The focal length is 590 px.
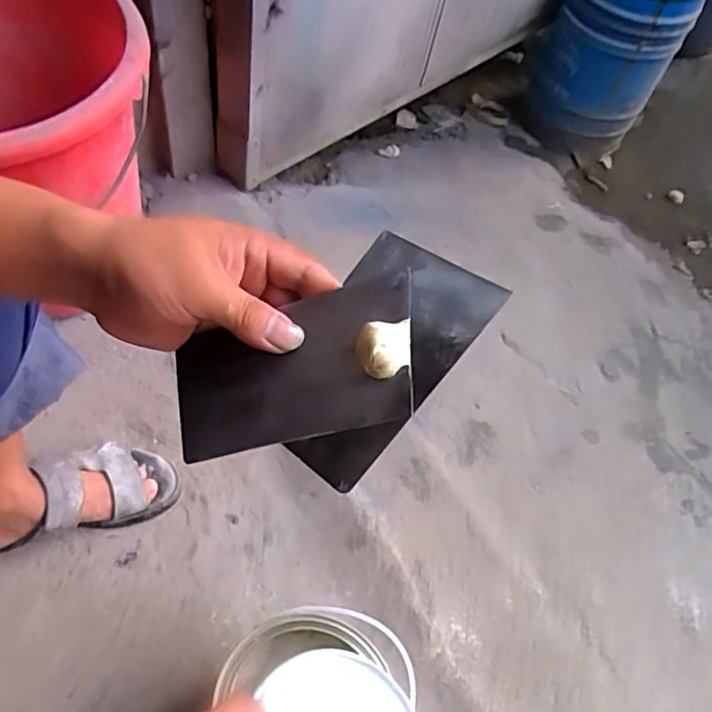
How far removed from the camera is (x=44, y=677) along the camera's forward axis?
0.583 meters

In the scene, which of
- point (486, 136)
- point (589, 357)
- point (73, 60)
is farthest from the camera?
point (486, 136)

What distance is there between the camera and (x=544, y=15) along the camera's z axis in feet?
4.837

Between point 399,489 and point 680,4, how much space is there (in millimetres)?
1189

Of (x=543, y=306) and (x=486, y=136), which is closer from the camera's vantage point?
(x=543, y=306)

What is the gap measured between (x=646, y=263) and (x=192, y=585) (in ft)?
3.919

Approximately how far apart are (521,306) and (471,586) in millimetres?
543

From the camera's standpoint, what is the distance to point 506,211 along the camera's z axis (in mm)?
1328

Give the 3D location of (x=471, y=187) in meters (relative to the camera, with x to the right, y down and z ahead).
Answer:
(0.250, -0.369, 1.389)

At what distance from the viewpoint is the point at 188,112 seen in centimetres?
94.9

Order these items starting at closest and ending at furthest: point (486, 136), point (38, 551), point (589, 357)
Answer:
point (38, 551) → point (589, 357) → point (486, 136)

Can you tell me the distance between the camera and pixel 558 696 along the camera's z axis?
0.657 metres

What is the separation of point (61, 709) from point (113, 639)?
3.30 inches

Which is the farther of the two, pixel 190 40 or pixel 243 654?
pixel 190 40

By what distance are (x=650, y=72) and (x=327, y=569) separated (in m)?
1.298

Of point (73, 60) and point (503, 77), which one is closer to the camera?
point (73, 60)

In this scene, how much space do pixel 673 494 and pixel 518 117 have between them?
41.09 inches

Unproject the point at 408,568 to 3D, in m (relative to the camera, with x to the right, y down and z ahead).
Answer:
(0.063, 0.263, 0.708)

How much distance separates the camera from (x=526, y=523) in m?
0.793

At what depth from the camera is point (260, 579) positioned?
2.235 ft

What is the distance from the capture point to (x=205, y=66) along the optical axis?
3.010 feet

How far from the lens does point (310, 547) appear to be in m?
0.721

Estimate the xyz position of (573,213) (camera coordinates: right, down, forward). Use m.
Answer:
(0.480, -0.311, 1.411)
